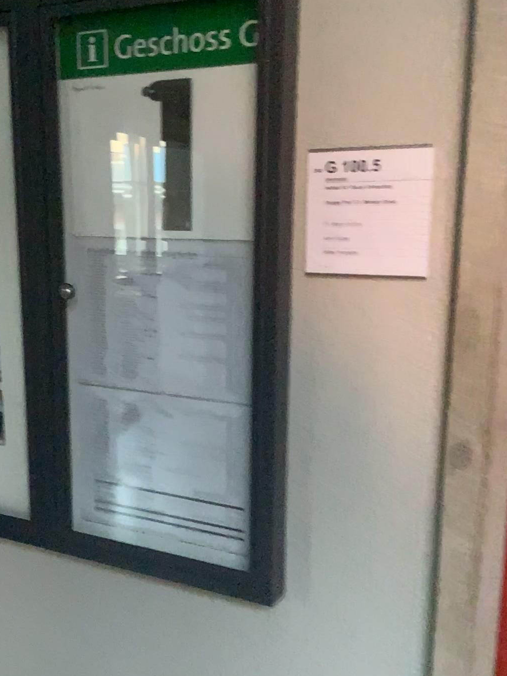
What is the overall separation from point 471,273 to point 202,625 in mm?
898

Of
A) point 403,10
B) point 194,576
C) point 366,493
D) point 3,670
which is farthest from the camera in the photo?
point 3,670

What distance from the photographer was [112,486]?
1.66 meters

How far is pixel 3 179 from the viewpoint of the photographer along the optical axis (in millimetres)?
1673

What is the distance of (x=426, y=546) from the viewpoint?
139 centimetres

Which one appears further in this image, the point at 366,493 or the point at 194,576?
the point at 194,576

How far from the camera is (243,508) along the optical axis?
153 centimetres

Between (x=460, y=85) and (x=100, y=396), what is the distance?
90 cm

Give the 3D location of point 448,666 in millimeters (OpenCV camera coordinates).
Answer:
(333, 560, 1368)

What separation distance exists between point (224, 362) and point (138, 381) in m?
0.20

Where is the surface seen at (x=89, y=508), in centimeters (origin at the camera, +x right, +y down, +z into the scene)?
(-35, 37, 168)

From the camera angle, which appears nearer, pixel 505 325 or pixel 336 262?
pixel 505 325

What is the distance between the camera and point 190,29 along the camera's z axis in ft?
4.70

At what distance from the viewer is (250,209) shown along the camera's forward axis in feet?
4.64

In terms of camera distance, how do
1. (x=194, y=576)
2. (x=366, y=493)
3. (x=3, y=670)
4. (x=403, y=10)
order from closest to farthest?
(x=403, y=10) → (x=366, y=493) → (x=194, y=576) → (x=3, y=670)

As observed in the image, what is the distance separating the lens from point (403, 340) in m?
1.36

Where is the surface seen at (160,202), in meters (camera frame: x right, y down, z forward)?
(-0.18, -0.26, 1.52)

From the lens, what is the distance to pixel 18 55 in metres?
1.59

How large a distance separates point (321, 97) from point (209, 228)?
307 millimetres

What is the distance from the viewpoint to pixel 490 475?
1.33 meters

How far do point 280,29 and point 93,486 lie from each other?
38.3 inches

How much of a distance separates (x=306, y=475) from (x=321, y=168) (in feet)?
1.80
